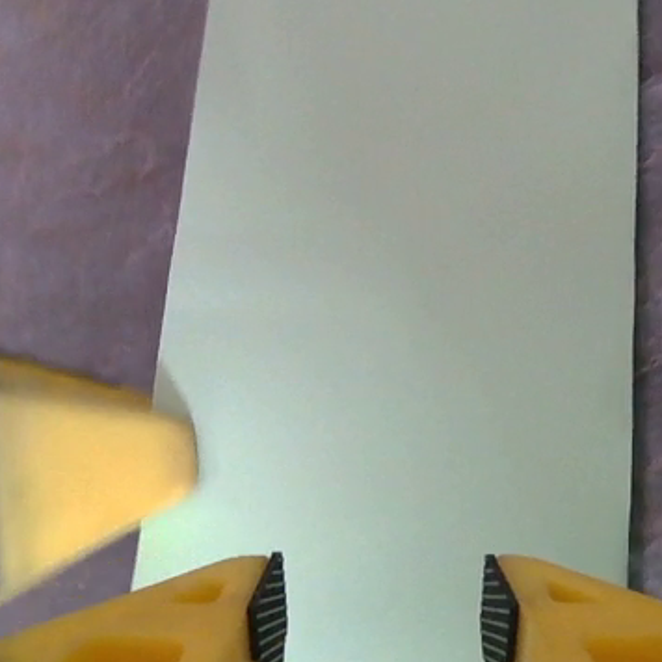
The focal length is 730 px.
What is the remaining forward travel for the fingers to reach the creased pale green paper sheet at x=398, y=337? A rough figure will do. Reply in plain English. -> Approx. 7 centimeters.
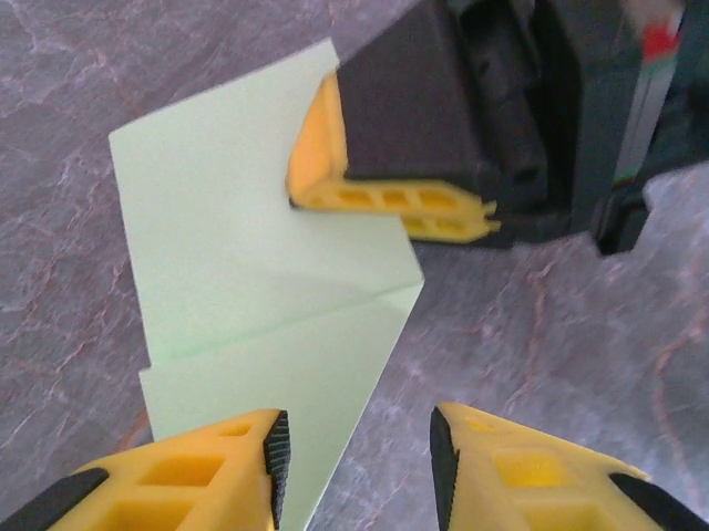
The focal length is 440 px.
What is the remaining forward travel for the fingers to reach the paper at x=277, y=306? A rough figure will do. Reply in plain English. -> Approx. 5 centimeters.
